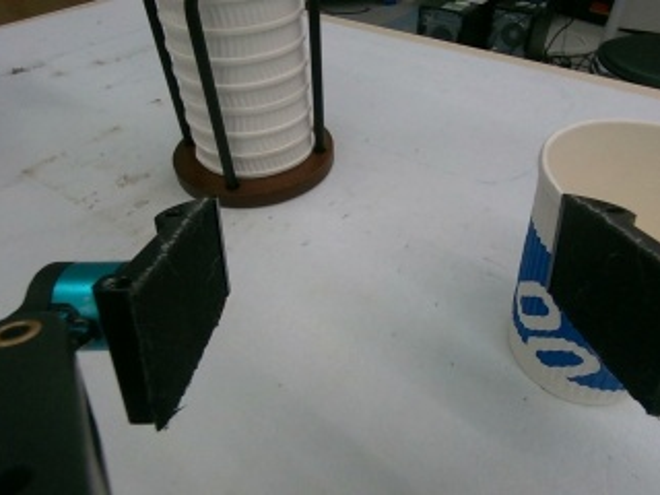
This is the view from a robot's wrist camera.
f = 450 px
Operator: Let me know the depth of the spot at pixel (254, 409).
Robot: About 7.1 inches
Operator: What's the camera's distance to the spot at pixel (242, 291)?
Robot: About 8.9 inches
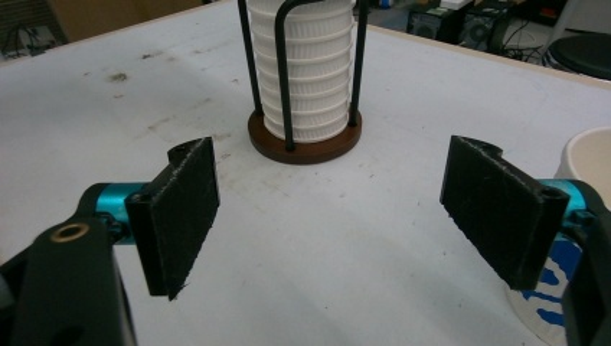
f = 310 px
Operator: Let me know the depth of the spot at pixel (211, 61).
Robot: About 16.9 inches
Operator: What's the camera's distance to the spot at pixel (492, 319)?
Robot: About 6.6 inches
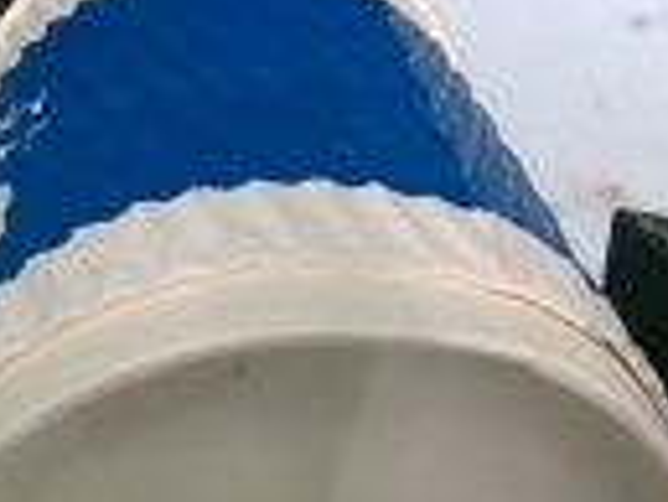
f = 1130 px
Operator: Let me know the depth of the spot at pixel (204, 401).
Robot: About 2.6 inches
Operator: What's the camera's distance to the spot at pixel (567, 452)?
Robot: About 2.8 inches
